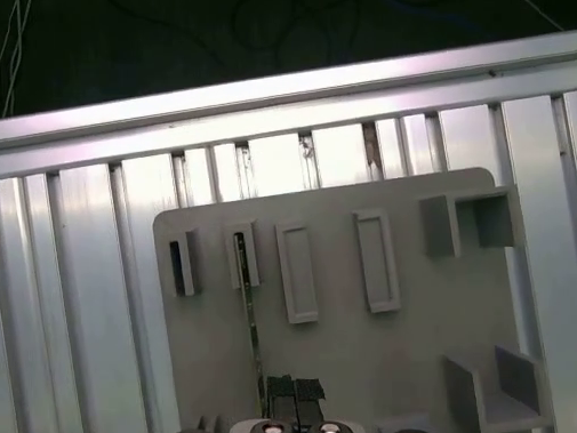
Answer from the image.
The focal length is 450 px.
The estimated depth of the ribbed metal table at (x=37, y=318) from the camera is 0.270m.
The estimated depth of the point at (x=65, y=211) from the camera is 0.274m.
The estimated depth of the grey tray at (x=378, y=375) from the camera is 0.271m.
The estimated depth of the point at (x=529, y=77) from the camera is 0.291m.
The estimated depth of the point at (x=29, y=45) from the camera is 1.087m.
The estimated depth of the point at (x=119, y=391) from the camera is 0.271m.
